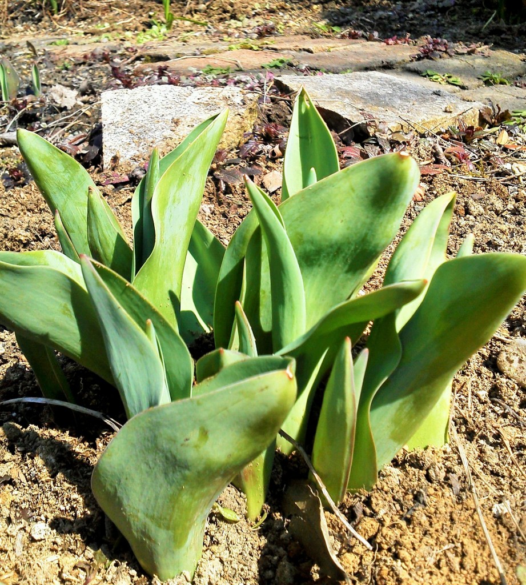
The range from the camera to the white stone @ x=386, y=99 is 98.4 cm.
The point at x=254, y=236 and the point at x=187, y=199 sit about 5.1 cm from each other.
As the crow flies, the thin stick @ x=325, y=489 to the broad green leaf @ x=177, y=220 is 19.7 cm.
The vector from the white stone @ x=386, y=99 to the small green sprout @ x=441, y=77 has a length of 16.9 cm.
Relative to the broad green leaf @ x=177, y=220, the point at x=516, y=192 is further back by 27.8 cm.
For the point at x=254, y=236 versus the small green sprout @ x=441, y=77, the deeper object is the small green sprout @ x=441, y=77.
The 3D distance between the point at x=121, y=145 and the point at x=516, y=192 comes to 39.1 cm.
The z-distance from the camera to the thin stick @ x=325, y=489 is 56.0 cm.
